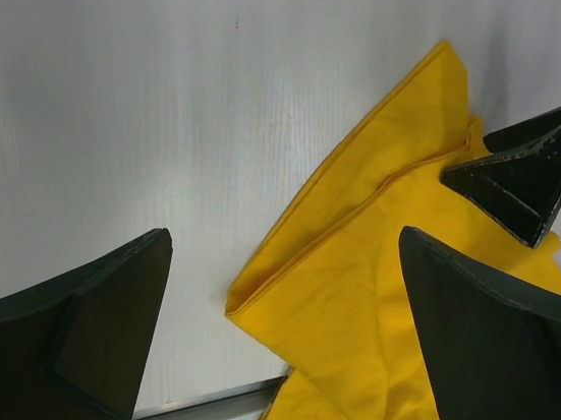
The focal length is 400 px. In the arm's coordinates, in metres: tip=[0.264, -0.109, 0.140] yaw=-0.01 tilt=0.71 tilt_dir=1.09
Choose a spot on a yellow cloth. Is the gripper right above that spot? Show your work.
Yellow cloth: at (320, 295)
Where the gripper would land: (218, 171)
Gap right in the picture ≈ 0.067 m
Gap up in the picture ≈ -0.094 m
Picture right, in the arm's axes = (cos(yaw), sin(yaw)) = (cos(-0.01), sin(-0.01)) = (1.000, -0.010)
Picture up, in the arm's axes = (-sin(yaw), cos(yaw)) = (0.010, 1.000)
Move = gap right × picture right + gap up × picture up = 0.067 × (1.000, -0.010) + (-0.094) × (0.010, 1.000) = (0.066, -0.095) m
New position = tip + move = (0.264, -0.109) + (0.066, -0.095) = (0.330, -0.204) m
Length of the move = √(0.066² + (-0.095)²) = 0.116 m
Lined up (within 0.02 m)? 0.116 ≥ 0.02, so no
